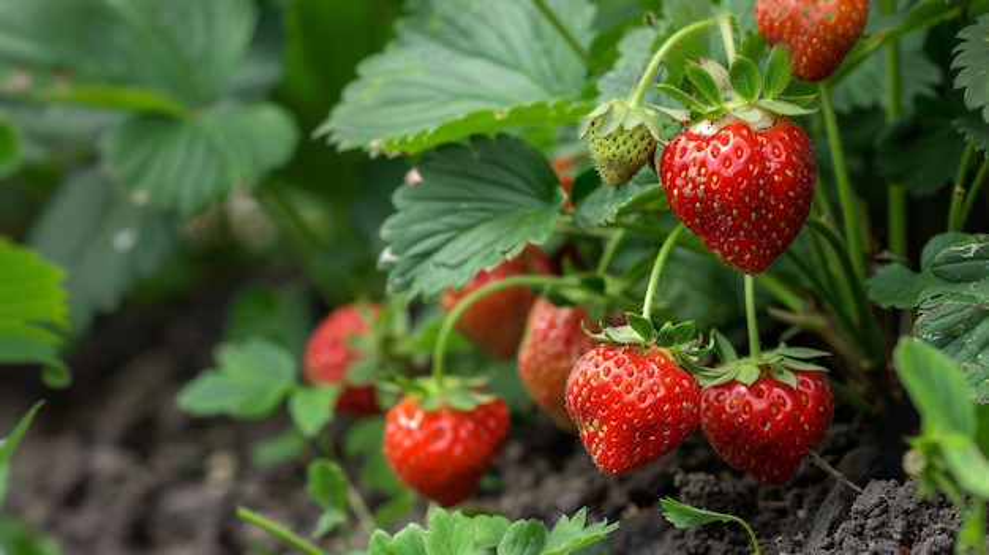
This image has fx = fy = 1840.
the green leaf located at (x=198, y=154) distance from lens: 59 cm
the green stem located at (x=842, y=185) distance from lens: 42 cm
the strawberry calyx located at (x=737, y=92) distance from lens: 37 cm
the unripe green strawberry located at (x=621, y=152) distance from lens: 37 cm
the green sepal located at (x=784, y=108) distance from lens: 37 cm
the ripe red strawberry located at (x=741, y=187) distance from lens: 36 cm
